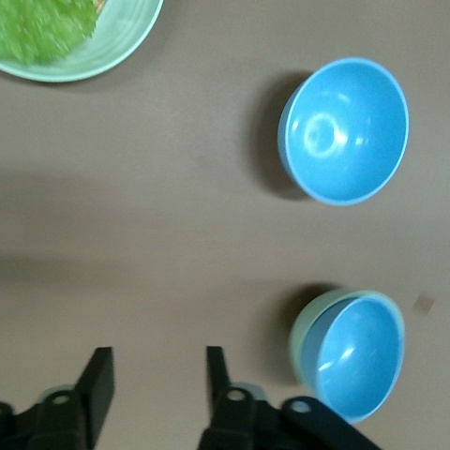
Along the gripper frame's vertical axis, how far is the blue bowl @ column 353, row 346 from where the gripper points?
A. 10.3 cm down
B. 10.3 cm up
A

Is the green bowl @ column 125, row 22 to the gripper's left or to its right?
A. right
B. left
B

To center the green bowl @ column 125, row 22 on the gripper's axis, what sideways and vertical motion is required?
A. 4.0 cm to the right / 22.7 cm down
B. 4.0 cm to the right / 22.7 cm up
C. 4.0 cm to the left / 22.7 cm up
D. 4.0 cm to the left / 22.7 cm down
C

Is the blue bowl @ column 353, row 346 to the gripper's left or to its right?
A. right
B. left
A

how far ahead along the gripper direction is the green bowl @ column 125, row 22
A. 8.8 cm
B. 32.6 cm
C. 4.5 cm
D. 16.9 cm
D

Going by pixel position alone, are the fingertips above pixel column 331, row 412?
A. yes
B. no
A

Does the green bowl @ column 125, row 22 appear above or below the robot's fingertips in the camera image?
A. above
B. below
A

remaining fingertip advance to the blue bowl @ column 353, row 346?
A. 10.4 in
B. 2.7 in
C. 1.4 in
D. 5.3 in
A

